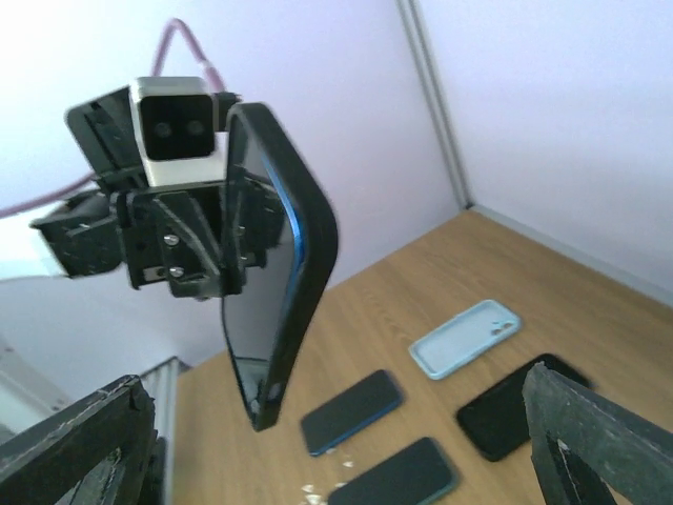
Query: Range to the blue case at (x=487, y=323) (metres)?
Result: 0.60
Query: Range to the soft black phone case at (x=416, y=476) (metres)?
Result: 0.46
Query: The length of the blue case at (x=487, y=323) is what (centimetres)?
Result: 16
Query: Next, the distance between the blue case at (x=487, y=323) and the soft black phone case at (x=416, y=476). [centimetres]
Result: 24
